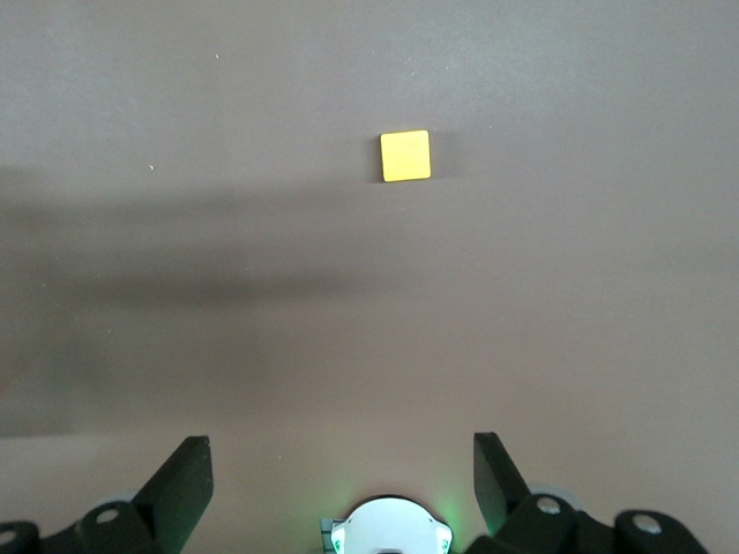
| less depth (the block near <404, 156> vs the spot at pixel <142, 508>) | the spot at pixel <142, 508> |
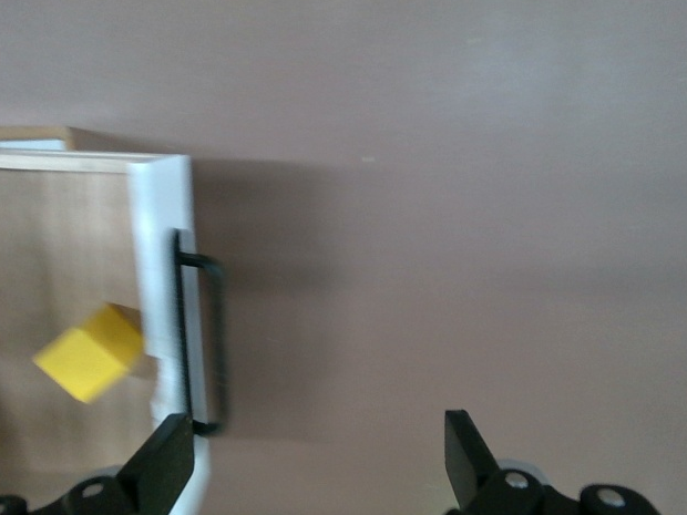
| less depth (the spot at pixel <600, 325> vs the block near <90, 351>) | the block near <90, 351> |
